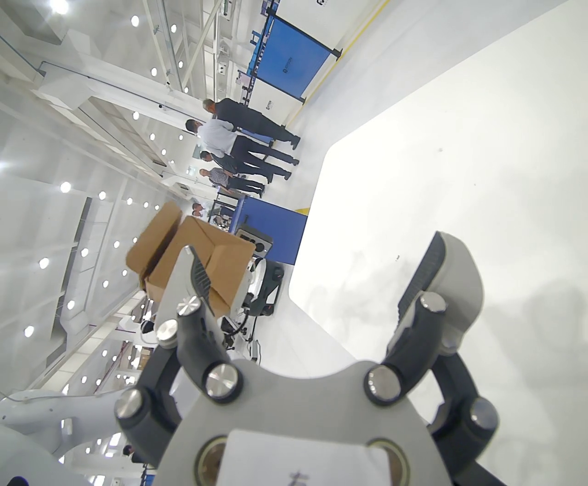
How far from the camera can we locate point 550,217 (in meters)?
0.233

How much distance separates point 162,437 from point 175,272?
63 mm

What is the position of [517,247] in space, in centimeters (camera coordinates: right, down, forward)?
(25.2, 1.6, 25.4)

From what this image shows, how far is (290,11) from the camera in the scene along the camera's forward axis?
2.955m

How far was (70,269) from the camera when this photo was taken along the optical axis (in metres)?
4.292

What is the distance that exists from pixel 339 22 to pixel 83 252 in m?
6.429

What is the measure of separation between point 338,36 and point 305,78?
0.870m

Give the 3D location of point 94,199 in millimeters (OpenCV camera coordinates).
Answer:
(-4439, -734, 4479)

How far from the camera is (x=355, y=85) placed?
254.3 centimetres

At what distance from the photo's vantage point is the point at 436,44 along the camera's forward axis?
1.485 m

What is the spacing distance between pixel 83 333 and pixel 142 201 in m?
3.472

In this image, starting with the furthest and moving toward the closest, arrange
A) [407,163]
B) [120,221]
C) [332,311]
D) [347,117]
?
[120,221] > [347,117] > [332,311] > [407,163]

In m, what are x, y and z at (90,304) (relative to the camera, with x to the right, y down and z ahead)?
(-5.023, 1.697, 4.902)

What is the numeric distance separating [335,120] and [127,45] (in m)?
4.226

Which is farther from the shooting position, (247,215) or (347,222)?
(247,215)

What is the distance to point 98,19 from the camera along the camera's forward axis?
295.1 centimetres

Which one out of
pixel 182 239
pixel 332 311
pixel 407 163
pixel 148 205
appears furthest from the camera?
pixel 148 205

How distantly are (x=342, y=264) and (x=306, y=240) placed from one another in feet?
0.863

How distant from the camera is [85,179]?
416.5 cm

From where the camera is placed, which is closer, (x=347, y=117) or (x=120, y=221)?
(x=347, y=117)

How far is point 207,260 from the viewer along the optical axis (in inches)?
9.03

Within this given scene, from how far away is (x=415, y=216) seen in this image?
1.325 feet

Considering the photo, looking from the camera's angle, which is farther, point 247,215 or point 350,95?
point 350,95
